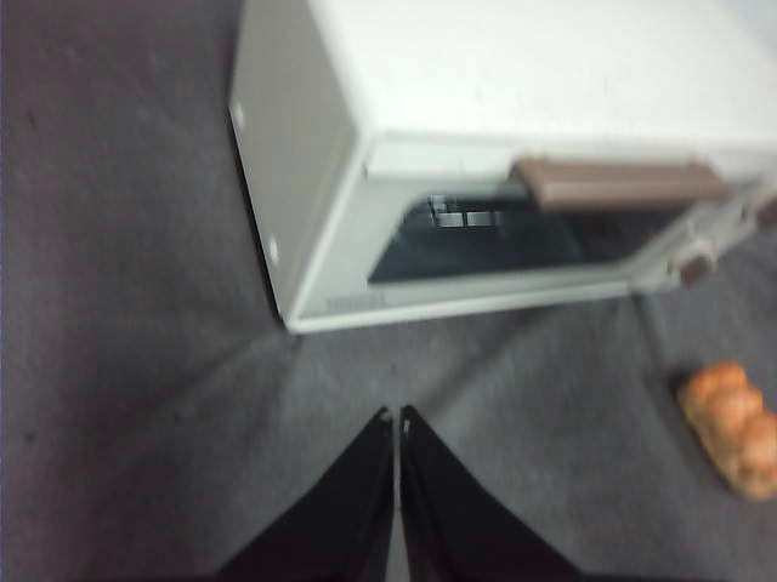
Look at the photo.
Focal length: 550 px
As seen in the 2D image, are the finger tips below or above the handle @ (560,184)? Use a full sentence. In the 2D image, the finger tips are below the handle @ (560,184).
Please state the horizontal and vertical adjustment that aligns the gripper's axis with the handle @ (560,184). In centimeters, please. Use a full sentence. The in-plane displacement from the gripper axis to the handle @ (560,184) amounts to 7.5 cm right and 2.9 cm up.
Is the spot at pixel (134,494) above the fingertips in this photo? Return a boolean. False.
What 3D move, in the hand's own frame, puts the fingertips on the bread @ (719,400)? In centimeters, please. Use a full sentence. In the end effector's own frame, reaching the bread @ (719,400) takes a move of 26.0 cm right, 16.8 cm down and 27.4 cm forward.
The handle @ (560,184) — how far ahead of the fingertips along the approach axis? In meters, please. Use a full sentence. In the pointing direction, the distance still to close between the jaws and the handle @ (560,184) is 0.140 m.
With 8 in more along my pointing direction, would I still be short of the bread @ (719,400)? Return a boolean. True
